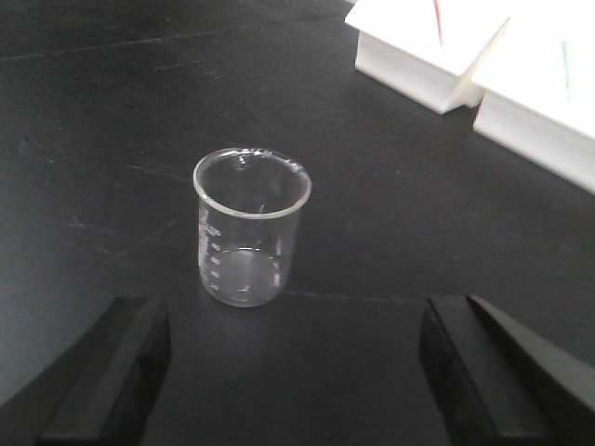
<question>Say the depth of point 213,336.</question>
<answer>24.4 centimetres</answer>
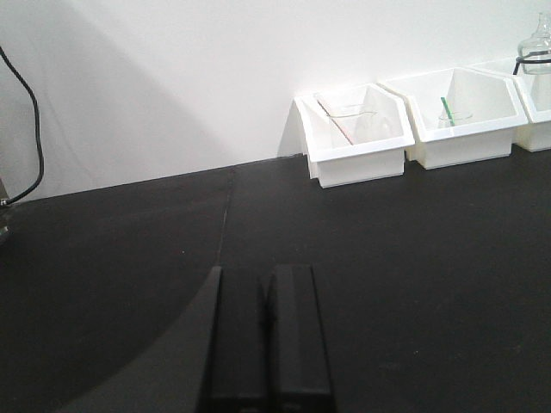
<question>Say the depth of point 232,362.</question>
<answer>8.2 centimetres</answer>
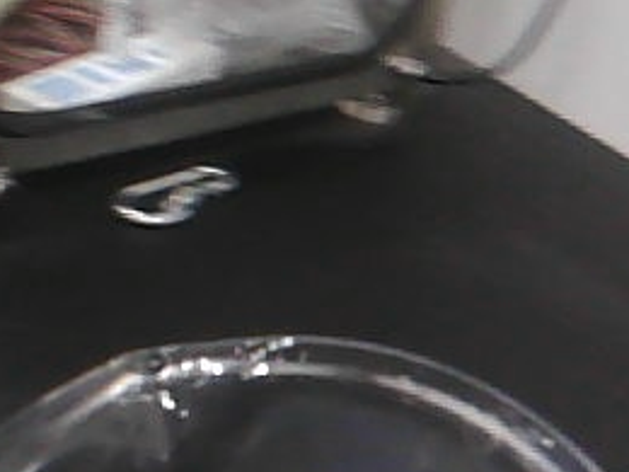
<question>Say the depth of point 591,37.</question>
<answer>100.5 centimetres</answer>
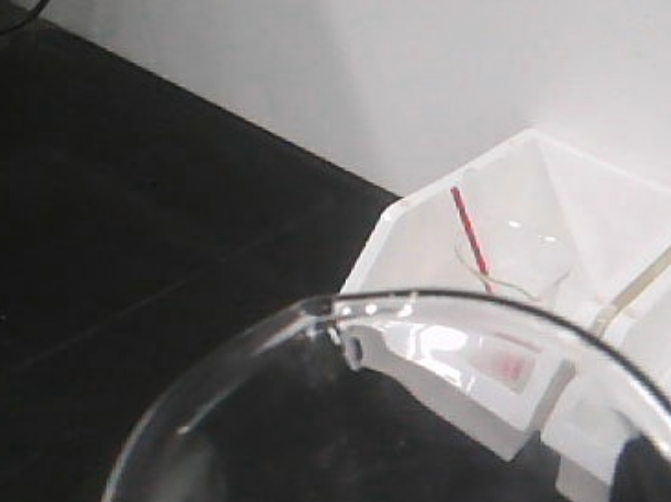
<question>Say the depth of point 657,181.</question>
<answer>67.1 centimetres</answer>
